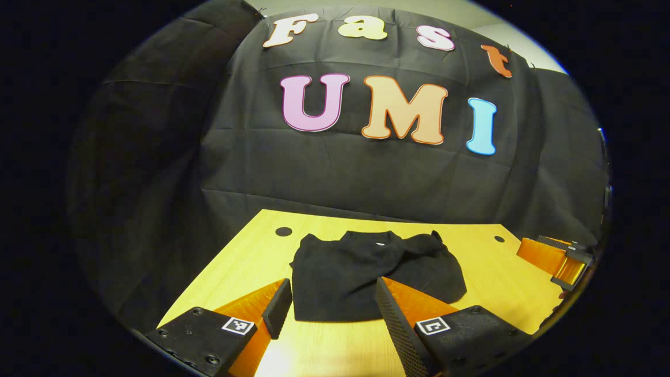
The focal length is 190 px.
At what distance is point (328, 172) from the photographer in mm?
755

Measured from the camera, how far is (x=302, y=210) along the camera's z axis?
80.8 cm

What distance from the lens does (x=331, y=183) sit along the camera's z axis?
2.510ft

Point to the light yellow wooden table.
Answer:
[487,285]

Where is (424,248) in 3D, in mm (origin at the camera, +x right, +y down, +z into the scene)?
(234, 175, 413)

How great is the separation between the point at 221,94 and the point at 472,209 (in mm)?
1345

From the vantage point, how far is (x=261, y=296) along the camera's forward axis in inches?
3.83

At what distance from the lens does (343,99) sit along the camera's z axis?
25.78 inches

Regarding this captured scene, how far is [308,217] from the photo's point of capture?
0.594 meters

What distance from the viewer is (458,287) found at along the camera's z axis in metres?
0.269

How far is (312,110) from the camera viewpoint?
2.283 ft

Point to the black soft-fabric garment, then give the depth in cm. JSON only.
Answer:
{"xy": [365, 276], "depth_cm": 33.4}

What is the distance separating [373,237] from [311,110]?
604 millimetres

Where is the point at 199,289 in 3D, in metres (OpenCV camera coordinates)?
(-0.274, 0.227, 0.234)

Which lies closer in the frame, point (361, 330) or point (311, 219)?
point (361, 330)

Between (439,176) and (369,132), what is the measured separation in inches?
13.61

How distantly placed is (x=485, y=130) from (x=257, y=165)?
3.390 feet

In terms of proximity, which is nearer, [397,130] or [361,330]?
[361,330]

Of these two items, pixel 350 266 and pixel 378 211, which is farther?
pixel 378 211
